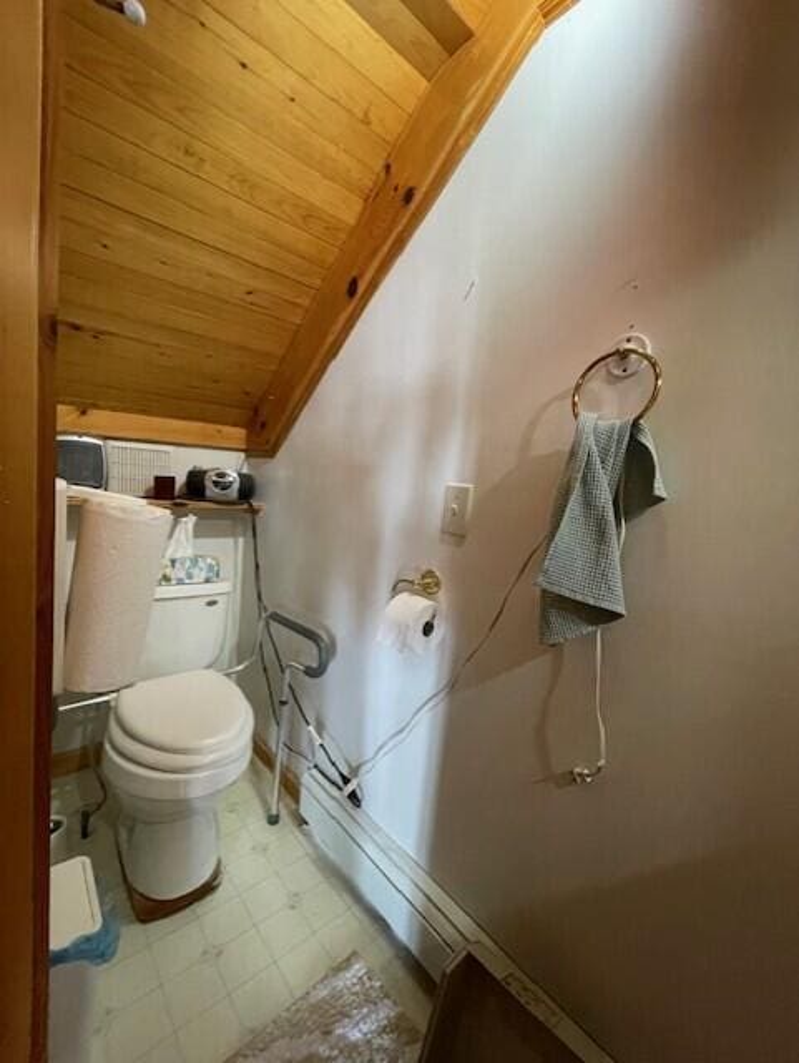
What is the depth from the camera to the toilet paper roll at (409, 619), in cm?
109.4
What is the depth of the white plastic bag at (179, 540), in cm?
168.8
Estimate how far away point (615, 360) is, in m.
0.788
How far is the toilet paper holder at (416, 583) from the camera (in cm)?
114.8
